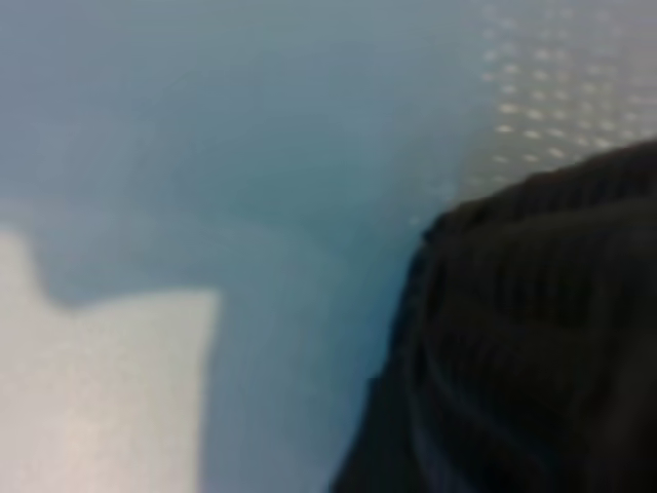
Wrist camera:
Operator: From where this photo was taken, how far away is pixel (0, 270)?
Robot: 9.8 cm
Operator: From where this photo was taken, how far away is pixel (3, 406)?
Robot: 10.5 cm
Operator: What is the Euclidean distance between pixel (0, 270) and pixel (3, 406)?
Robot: 2.8 cm
